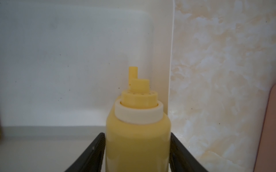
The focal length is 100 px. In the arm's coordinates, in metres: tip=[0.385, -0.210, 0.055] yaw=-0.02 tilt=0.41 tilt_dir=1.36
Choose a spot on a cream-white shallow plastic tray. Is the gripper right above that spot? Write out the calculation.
Cream-white shallow plastic tray: at (59, 59)
Where the gripper would land: (134, 119)
Error right in the picture ≈ -0.095 m
Error up in the picture ≈ 0.078 m
Picture right, in the arm's axes = (cos(yaw), sin(yaw)) = (cos(-0.02), sin(-0.02)) = (1.000, -0.020)
Picture up, in the arm's axes = (-sin(yaw), cos(yaw)) = (0.020, 1.000)
Move = error right × picture right + error up × picture up = -0.095 × (1.000, -0.020) + 0.078 × (0.020, 1.000) = (-0.093, 0.080) m
Goal = tip + move = (0.385, -0.210) + (-0.093, 0.080) = (0.292, -0.130) m
Length of the move = √((-0.093)² + 0.080²) = 0.123 m
Lined up (within 0.02 m)? 0.123 ≥ 0.02, so no
